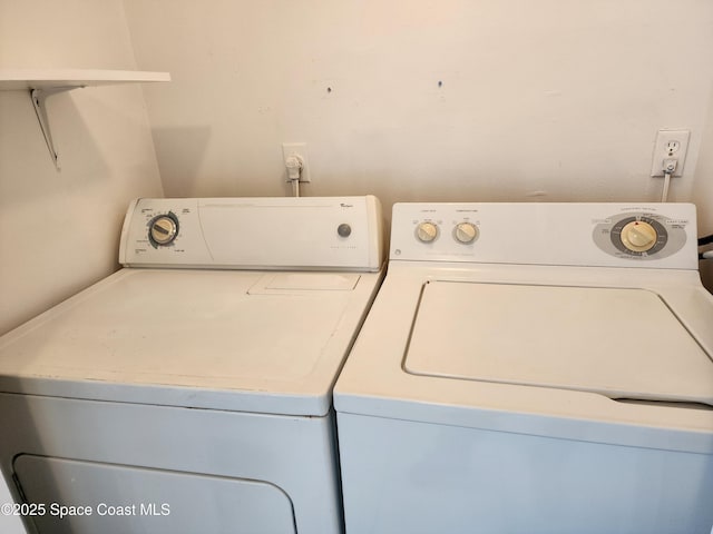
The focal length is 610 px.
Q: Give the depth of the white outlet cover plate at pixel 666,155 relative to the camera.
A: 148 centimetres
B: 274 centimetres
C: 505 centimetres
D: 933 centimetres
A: A
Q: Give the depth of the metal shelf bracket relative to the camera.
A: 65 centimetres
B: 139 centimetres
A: B
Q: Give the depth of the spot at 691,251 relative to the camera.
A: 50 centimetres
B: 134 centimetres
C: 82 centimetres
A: B
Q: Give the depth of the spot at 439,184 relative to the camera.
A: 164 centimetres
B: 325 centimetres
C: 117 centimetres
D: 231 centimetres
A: A
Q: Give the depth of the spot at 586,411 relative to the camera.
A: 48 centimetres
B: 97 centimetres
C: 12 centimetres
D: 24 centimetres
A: B
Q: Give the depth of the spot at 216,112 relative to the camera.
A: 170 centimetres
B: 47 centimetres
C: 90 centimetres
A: A
